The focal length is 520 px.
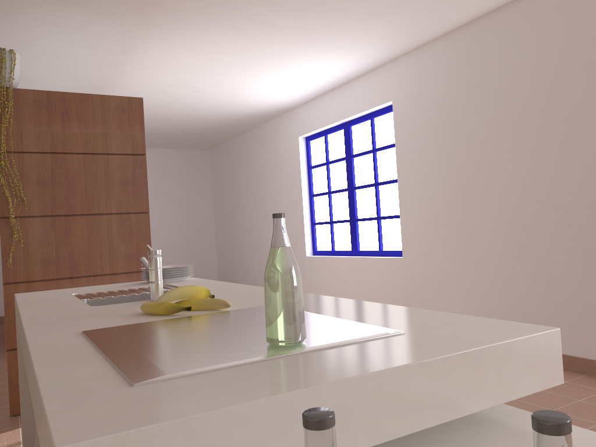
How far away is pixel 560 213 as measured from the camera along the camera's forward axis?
131 inches

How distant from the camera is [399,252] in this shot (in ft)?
15.9

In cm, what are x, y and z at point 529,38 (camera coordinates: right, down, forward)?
(156, -125, 347)

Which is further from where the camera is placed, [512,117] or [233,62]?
[233,62]

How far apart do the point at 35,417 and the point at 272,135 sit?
608 centimetres

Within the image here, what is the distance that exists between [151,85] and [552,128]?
11.6 ft

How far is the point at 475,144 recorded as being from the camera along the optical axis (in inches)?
154

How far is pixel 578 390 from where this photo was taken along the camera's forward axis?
2941 millimetres

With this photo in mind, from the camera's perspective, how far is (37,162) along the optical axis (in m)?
3.23

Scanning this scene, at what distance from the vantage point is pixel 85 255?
3347mm

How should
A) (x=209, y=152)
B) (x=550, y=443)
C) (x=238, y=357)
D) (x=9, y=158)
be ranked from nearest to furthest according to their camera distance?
(x=550, y=443)
(x=238, y=357)
(x=9, y=158)
(x=209, y=152)

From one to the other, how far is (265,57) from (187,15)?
3.36 feet

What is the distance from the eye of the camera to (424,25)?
3.90 m

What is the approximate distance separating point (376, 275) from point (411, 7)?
2.47m

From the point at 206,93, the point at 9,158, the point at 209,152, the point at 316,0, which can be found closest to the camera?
the point at 9,158

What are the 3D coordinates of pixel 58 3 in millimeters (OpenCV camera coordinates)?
(-1472, -1354, 3172)

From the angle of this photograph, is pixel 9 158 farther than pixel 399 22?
No

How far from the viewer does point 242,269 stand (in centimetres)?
784

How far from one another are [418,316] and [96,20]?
3230 mm

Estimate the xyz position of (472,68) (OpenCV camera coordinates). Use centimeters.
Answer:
(132, -117, 390)

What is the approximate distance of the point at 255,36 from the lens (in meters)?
3.90

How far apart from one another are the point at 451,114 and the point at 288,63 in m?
1.49

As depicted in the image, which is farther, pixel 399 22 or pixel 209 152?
pixel 209 152
